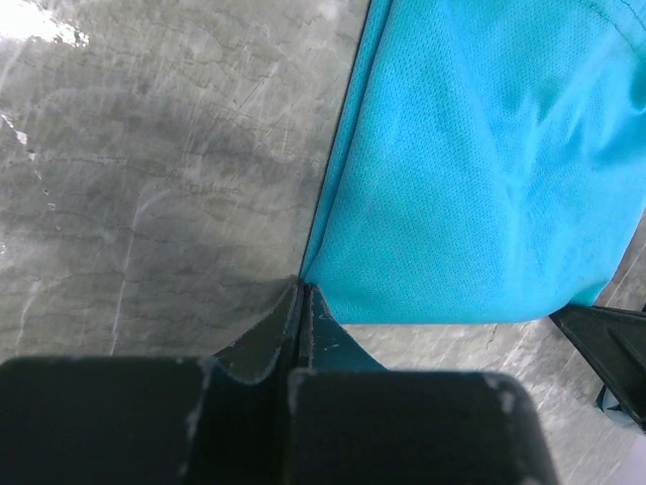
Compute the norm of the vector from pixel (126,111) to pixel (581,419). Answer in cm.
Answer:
51.4
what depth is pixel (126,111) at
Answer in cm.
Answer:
10.3
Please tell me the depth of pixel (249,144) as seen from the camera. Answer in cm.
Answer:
12.5
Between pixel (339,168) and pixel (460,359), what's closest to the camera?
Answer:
pixel (339,168)
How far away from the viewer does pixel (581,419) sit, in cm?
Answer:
42.3
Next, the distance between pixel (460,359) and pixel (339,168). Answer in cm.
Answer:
15.6
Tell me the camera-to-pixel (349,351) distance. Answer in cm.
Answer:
8.5
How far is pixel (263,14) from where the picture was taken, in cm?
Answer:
11.5
